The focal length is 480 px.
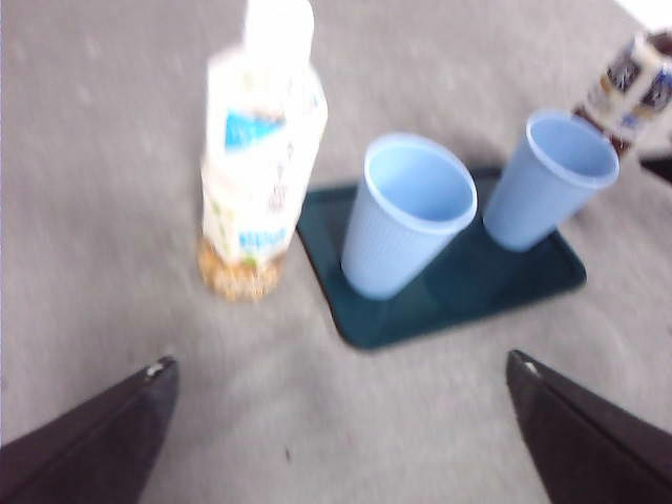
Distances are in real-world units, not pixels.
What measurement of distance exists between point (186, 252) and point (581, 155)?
1.143ft

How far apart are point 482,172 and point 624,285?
0.596 ft

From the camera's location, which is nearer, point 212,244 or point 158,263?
point 212,244

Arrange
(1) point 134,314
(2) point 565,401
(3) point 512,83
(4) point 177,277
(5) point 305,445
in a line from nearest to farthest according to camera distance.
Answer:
(2) point 565,401
(5) point 305,445
(1) point 134,314
(4) point 177,277
(3) point 512,83

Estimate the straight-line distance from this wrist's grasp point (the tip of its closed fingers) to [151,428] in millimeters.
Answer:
48

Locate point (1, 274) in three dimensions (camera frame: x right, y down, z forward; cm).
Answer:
(-23.8, 1.5, 33.3)

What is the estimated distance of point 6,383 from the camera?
29.5 cm

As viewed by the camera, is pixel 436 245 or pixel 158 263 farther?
pixel 158 263

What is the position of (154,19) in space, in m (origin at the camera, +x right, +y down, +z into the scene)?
(-0.214, -0.264, 0.542)

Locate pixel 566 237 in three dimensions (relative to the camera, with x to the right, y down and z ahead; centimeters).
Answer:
(23.2, -1.6, 50.0)

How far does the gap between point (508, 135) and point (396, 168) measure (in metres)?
0.285

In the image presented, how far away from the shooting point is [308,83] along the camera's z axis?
0.814ft

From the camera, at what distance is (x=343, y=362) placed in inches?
14.06

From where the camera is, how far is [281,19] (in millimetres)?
222

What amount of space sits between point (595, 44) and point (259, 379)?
787 millimetres

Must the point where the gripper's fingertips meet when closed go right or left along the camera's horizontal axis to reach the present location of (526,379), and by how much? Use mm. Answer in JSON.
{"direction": "right", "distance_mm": 40}

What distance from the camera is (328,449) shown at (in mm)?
319

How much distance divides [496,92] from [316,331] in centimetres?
43.9

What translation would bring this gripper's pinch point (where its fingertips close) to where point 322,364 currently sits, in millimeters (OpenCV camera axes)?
(-17, 53, 229)

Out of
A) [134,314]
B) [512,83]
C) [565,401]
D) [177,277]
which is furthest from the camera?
[512,83]

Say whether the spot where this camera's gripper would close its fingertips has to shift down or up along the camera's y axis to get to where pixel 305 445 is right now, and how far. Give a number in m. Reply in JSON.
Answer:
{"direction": "down", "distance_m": 0.098}

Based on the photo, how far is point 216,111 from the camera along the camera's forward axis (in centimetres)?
24.2

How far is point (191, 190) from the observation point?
1.354 ft

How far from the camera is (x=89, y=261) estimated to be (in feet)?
1.160

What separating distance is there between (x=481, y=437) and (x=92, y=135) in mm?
406

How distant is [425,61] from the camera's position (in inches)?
24.97

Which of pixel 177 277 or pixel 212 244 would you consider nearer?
pixel 212 244
